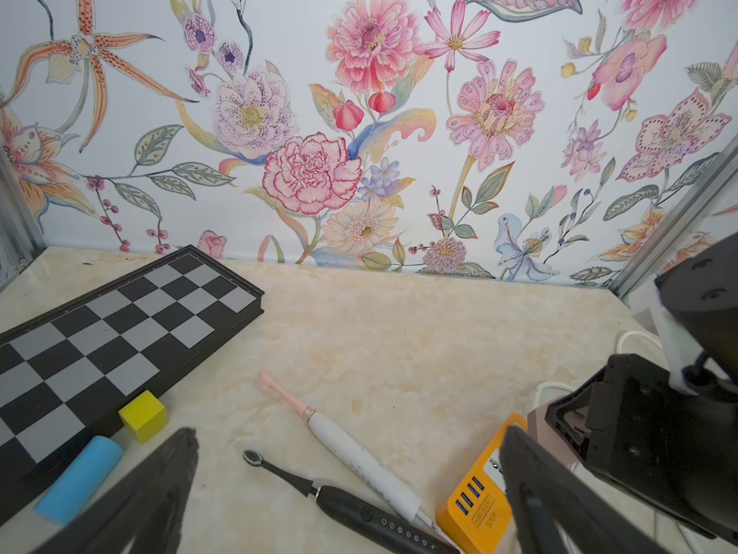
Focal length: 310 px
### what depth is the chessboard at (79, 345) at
31.7 cm

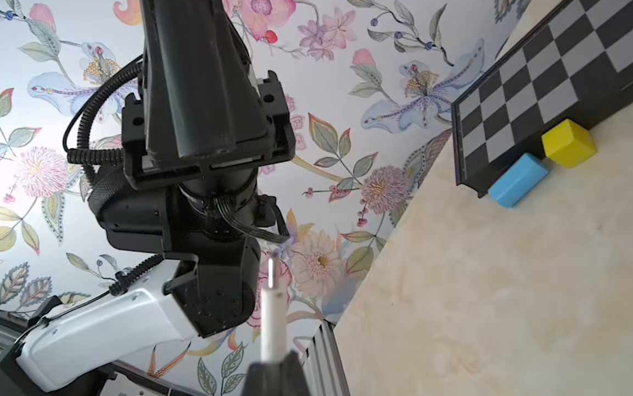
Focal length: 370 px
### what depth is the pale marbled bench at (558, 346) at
35.1 cm

